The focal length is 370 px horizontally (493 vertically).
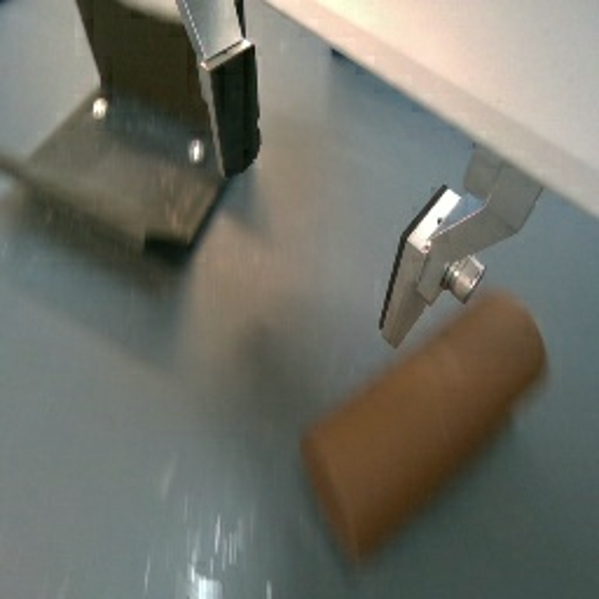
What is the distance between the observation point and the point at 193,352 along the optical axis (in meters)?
0.183

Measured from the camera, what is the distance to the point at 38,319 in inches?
7.37

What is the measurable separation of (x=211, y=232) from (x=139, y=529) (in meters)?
0.122

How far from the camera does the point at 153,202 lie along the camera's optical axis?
0.216 meters

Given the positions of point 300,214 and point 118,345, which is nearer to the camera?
point 118,345

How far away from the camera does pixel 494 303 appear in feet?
0.510

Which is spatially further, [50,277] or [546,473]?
[50,277]

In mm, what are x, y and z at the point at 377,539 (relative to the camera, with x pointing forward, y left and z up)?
(124, -29, -62)

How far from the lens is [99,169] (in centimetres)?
22.6

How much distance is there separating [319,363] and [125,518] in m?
0.099

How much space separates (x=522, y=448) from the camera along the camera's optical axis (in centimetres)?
16.8

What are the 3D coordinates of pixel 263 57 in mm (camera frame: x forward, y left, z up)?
(299, 24, 150)

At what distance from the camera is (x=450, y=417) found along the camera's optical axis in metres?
0.133

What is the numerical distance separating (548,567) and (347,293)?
0.409 ft

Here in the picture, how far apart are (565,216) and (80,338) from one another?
0.294 meters

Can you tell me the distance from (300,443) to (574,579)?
0.384 ft

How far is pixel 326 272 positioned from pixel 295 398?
0.197 ft

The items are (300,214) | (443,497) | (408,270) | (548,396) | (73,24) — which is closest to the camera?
(408,270)

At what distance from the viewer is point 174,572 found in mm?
142

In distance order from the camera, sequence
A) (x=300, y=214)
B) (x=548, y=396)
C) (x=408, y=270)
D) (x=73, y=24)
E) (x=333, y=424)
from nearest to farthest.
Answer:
(x=408, y=270), (x=333, y=424), (x=548, y=396), (x=300, y=214), (x=73, y=24)

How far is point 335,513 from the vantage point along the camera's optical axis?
0.132 meters

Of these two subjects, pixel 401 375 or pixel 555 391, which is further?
pixel 555 391

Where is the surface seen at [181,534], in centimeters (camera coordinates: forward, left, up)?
(14.8, 4.5, -7.2)
